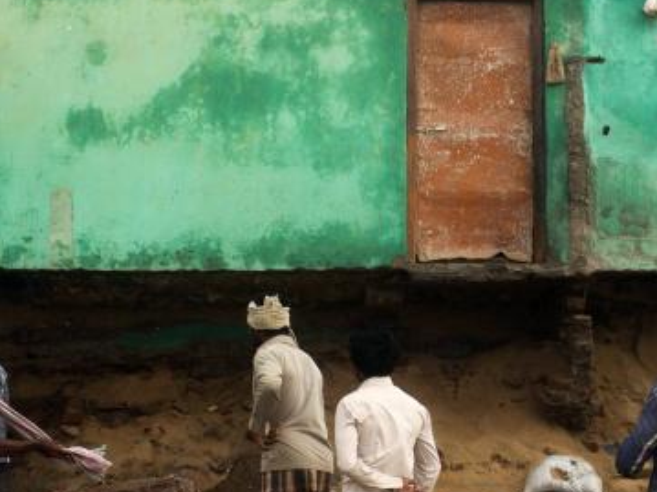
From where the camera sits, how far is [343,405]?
614 cm

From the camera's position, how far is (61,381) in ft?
42.5

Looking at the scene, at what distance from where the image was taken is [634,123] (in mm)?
12335

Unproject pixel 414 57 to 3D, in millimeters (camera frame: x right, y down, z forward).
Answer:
(712, -1556, 12475)

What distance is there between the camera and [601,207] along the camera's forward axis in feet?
40.1

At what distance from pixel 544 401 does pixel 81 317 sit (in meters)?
4.00

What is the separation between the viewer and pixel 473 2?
12.6m

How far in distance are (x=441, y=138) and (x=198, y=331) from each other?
267 centimetres

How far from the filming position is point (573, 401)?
40.1 ft

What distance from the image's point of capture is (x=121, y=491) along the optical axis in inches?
397

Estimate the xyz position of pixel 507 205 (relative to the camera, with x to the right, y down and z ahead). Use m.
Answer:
(1.47, -0.33, 12.31)

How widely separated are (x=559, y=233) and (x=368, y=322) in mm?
1857

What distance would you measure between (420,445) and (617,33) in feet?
22.8

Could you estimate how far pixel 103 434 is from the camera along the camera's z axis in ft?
41.6

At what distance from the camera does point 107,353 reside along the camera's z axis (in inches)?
511

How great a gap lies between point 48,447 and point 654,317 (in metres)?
7.07

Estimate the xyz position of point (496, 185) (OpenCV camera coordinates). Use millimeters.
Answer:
(1382, -496, 12339)

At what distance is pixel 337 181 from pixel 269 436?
5789 mm
